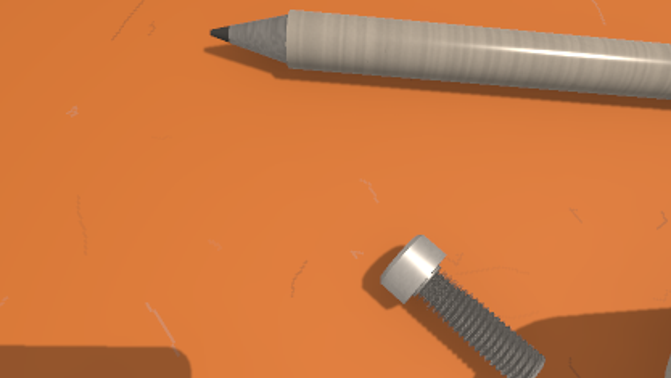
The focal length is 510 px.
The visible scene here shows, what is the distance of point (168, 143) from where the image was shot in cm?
14.0

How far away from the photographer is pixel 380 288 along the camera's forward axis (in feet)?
0.412

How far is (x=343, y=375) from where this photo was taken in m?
0.118

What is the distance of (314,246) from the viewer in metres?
0.130

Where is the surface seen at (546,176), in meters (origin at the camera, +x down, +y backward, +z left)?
(-0.004, -0.137, -0.059)

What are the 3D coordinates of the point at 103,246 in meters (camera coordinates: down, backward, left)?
(0.014, -0.130, 0.056)

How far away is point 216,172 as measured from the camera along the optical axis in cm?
13.7

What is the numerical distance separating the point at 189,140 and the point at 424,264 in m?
0.072

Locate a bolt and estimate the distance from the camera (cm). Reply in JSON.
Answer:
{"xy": [461, 311], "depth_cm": 11.2}

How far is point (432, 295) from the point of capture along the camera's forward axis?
0.116 metres

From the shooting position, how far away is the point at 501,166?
138 mm

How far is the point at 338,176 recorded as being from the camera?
0.449ft

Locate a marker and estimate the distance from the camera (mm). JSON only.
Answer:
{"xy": [486, 55], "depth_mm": 134}
